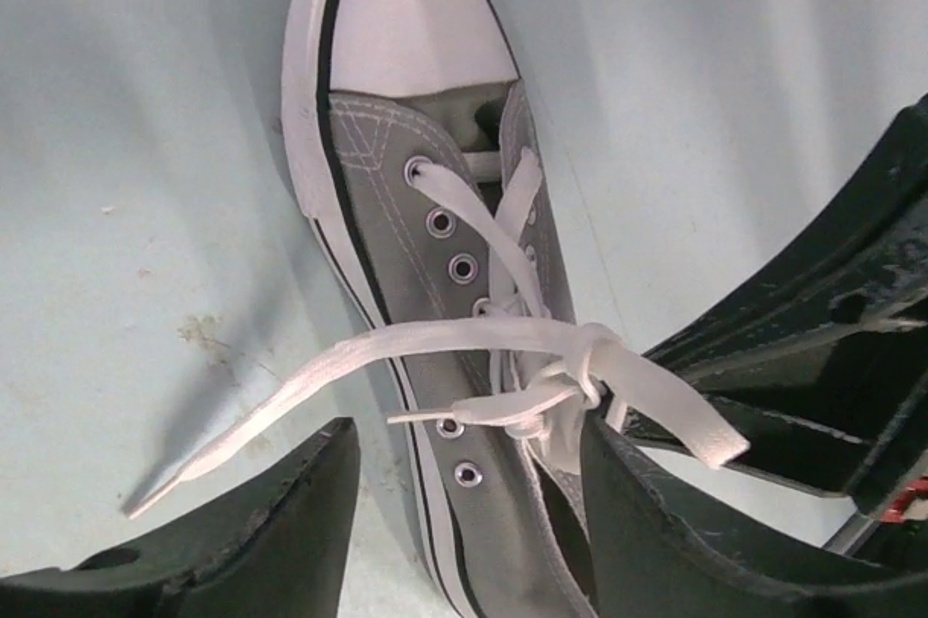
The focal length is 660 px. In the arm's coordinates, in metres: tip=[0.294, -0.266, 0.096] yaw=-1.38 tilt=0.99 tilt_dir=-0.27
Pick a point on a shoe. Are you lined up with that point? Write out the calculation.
Shoe: at (416, 165)
Where the gripper would land if lowered straight down: (321, 400)
Error right in the image ~ 0.013 m
Error up in the image ~ 0.072 m
Image right, in the arm's axes = (cos(yaw), sin(yaw)) = (cos(-1.38), sin(-1.38)) = (0.190, -0.982)
Image up, in the arm's axes = (-sin(yaw), cos(yaw)) = (0.982, 0.190)
Move = error right * image right + error up * image up = 0.013 * (0.190, -0.982) + 0.072 * (0.982, 0.190) = (0.073, 0.001) m
Goal = tip + move = (0.294, -0.266) + (0.073, 0.001) = (0.367, -0.265) m
Distance to move = sqrt(0.073**2 + 0.001**2) = 0.073 m
Lined up (within 0.02 m)? 0.073 >= 0.02, so no
